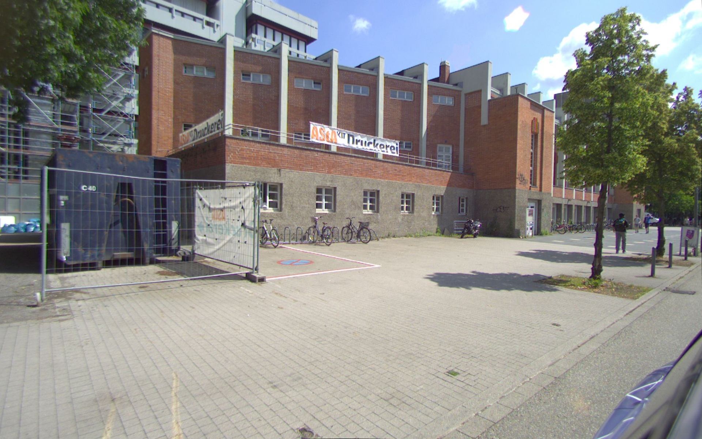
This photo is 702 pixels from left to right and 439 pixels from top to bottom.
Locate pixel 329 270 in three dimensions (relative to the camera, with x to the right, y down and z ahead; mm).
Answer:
(-406, 1298, 8884)

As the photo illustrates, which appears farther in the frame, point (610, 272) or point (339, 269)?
point (610, 272)

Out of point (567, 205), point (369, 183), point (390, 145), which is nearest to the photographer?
point (369, 183)

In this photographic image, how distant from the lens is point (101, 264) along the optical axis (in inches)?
353

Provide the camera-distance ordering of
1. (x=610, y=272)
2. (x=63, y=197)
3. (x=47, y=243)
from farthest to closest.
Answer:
(x=610, y=272)
(x=63, y=197)
(x=47, y=243)

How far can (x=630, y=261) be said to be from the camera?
41.4 feet

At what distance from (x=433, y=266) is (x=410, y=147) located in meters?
16.5

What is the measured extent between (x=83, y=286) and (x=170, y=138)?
643 inches

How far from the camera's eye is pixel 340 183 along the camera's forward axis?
57.1 ft

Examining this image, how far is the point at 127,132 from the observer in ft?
114

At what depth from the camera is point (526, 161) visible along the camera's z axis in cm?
2398

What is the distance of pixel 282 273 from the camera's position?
27.1 feet

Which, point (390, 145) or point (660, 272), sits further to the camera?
point (390, 145)

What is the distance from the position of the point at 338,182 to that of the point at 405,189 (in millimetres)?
4888

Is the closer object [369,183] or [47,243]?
[47,243]

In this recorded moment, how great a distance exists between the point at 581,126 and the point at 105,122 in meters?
38.1

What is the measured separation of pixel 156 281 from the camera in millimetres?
6494

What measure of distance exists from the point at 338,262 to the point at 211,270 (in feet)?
11.0

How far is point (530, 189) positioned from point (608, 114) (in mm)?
17262

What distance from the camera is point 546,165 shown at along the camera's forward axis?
86.2 feet

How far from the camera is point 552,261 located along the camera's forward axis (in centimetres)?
1179

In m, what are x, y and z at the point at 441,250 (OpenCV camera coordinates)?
(3.73, 1.31, 14.16)

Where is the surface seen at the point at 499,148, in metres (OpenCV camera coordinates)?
(10.23, -4.27, 24.18)
